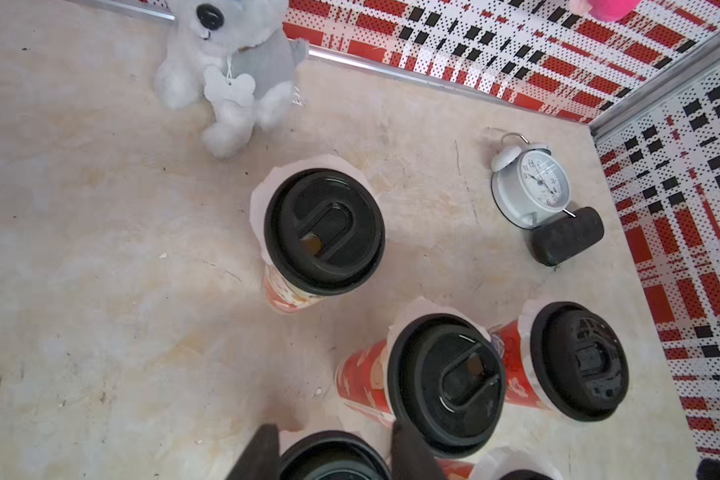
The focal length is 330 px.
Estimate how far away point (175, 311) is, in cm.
35.0
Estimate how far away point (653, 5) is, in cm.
52.3
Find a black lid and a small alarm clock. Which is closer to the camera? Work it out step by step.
Black lid: at (323, 223), depth ≈ 22.6 cm
Small alarm clock: at (528, 178), depth ≈ 52.4 cm
Depths: 22.6 < 52.4
Closer: black lid
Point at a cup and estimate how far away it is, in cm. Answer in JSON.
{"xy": [561, 351], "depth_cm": 25.6}
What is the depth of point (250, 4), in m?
0.29
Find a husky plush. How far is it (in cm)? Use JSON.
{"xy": [232, 48], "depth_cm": 30.3}
